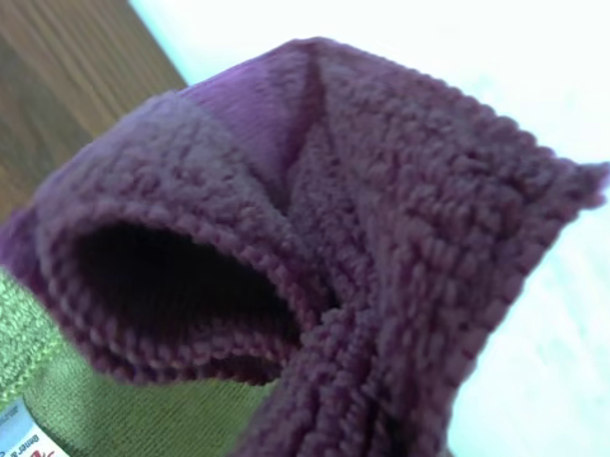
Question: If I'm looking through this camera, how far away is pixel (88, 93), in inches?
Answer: About 8.9 in

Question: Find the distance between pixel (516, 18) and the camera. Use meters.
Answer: About 0.186 m

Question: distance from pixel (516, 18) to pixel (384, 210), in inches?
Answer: About 6.6 in

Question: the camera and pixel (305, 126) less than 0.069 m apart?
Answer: No

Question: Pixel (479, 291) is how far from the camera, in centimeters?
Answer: About 6.2 cm

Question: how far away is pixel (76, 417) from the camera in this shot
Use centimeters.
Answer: About 14.8 cm

